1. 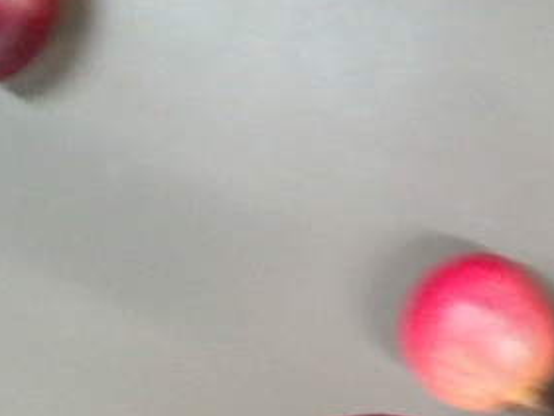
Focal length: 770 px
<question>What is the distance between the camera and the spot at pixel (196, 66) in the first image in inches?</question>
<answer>~17.7 inches.</answer>
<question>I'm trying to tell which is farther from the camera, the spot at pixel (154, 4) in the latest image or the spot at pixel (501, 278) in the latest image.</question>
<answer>The spot at pixel (154, 4) in the latest image.</answer>
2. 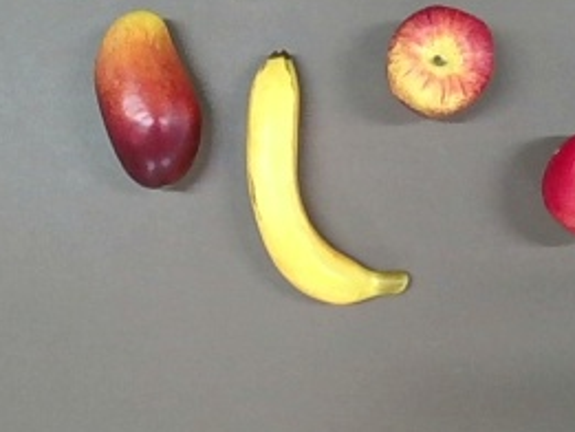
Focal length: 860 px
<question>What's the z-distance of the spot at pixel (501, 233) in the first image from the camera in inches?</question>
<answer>~15.9 inches.</answer>
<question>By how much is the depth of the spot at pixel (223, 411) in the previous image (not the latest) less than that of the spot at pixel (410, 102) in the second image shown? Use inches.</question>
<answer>4.6 inches.</answer>
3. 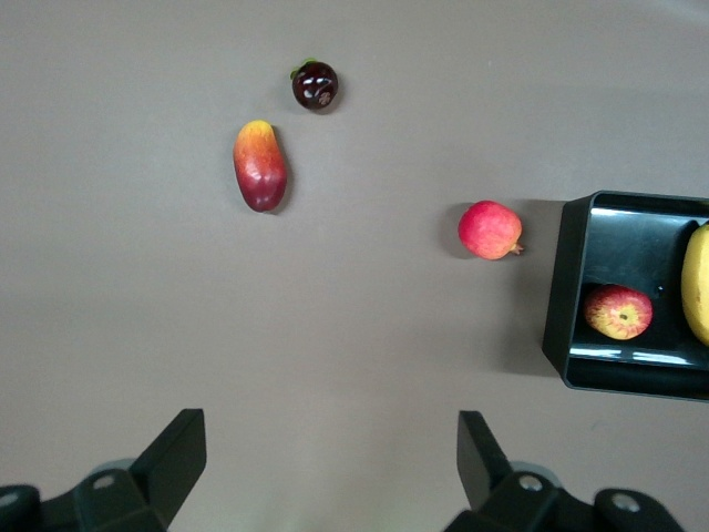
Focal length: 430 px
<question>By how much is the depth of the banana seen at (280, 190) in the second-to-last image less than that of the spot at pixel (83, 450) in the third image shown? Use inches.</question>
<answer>3.9 inches.</answer>
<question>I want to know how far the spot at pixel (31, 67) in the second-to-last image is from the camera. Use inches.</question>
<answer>~25.6 inches.</answer>
